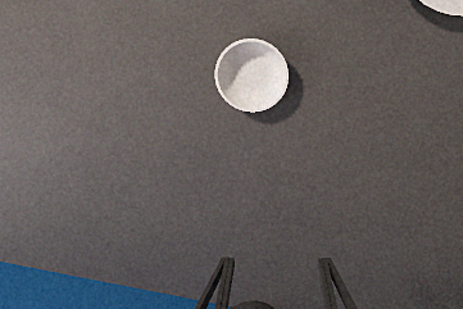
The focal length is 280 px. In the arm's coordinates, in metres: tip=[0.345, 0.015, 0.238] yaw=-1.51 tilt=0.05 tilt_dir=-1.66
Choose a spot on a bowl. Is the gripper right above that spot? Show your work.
Bowl: at (252, 75)
Spot straight below the gripper: (267, 102)
Error right in the picture ~ -0.017 m
Error up in the picture ~ 0.030 m
Picture right, in the arm's axes = (cos(yaw), sin(yaw)) = (cos(-1.51), sin(-1.51)) = (0.061, -0.998)
Picture up, in the arm's axes = (-sin(yaw), cos(yaw)) = (0.998, 0.061)
Move = error right * picture right + error up * picture up = -0.017 * (0.061, -0.998) + 0.030 * (0.998, 0.061) = (0.029, 0.019) m
Goal = tip + move = (0.345, 0.015) + (0.029, 0.019) = (0.374, 0.034) m
Distance to move = sqrt(0.029**2 + 0.019**2) = 0.035 m
Lined up (within 0.02 m)? 0.035 >= 0.02, so no
